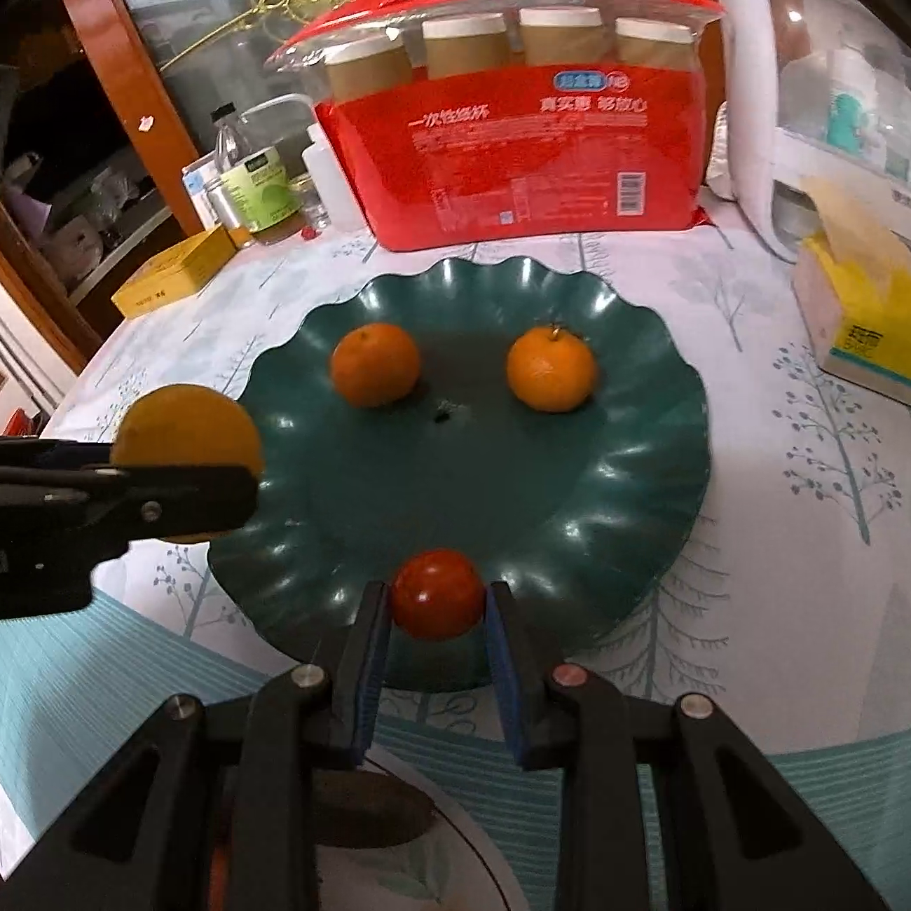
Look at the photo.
(1) In top-left-origin pixel coordinates, is the y of the yellow fruit seen at 179,425 minus the y of the tomato seen at 436,589 positive or negative?
Solution: negative
(2) If the camera focused exactly on the small orange seen at 373,365, would the tomato seen at 436,589 be blurred because it lies in front of the focus or behind the focus?
Solution: in front of the focus
(3) To touch the yellow fruit seen at 179,425, would the camera have to travel farther than the small orange seen at 373,365 is from it?
Solution: no
(4) For a loop over y counting down from height-1 in top-left-origin pixel coordinates, which is reached first, the small orange seen at 373,365 or the tomato seen at 436,589?
Solution: the tomato
(5) If something were placed exactly halfway between the tomato seen at 436,589 and the yellow fruit seen at 179,425, would it appear to the right of the tomato seen at 436,589?
Solution: no
(6) If a bug swapped left and right in a detector, which object would it wrongly call the right one, the yellow fruit seen at 179,425 or the small orange seen at 373,365?
Solution: the yellow fruit
